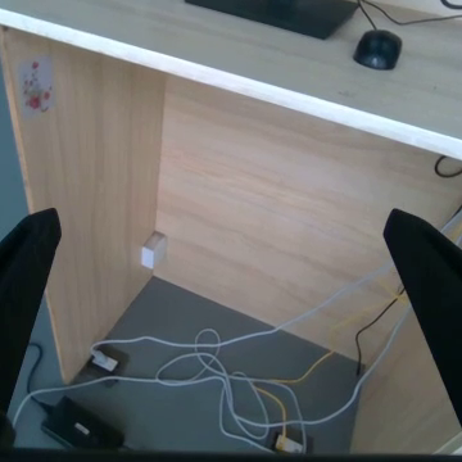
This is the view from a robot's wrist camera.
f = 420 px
For the black computer mouse, is its width over 3in? No.
